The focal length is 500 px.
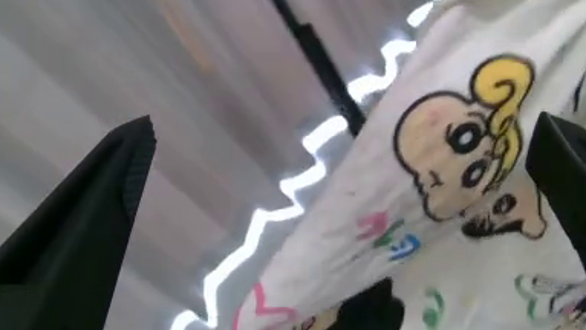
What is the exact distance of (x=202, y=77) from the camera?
1.312 meters

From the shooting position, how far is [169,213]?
135.2 centimetres

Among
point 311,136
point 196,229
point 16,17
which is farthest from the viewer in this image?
point 311,136

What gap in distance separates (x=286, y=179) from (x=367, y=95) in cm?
41.7

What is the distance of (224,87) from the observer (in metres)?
1.366

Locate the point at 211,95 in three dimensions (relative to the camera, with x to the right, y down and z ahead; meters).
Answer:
(-0.217, -0.189, 1.345)

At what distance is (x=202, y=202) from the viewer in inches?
55.69

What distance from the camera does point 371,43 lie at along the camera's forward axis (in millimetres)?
1685

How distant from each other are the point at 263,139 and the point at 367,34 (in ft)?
1.718

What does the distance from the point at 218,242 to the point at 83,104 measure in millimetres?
579

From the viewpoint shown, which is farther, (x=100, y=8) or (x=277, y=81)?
(x=277, y=81)

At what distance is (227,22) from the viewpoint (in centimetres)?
132.1

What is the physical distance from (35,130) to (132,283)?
47.4 cm

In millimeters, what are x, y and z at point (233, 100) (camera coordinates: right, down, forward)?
(-165, -184, 1401)

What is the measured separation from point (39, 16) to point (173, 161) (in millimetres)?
478

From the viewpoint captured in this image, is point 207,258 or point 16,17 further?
point 207,258

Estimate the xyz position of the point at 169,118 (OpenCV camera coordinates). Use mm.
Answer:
(-314, -120, 1275)

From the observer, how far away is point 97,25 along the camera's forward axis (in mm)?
1082

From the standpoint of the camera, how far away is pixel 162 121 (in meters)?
1.258

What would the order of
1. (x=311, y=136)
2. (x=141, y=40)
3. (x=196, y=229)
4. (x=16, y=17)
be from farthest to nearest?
(x=311, y=136) > (x=196, y=229) > (x=141, y=40) > (x=16, y=17)

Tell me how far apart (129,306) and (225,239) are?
32.4 centimetres

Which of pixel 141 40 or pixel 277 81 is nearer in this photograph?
pixel 141 40

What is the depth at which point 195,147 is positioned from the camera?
1354 millimetres
